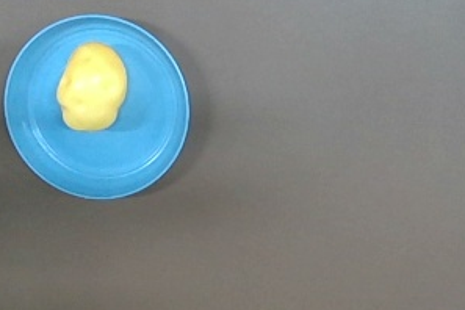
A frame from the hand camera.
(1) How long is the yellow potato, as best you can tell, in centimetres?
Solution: roughly 9.2 centimeters
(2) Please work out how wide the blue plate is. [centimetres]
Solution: roughly 19.7 centimeters
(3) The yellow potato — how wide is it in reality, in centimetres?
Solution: roughly 6.4 centimeters
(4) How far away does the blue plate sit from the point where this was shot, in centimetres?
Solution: roughly 66.9 centimeters
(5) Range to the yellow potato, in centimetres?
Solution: roughly 61.2 centimeters
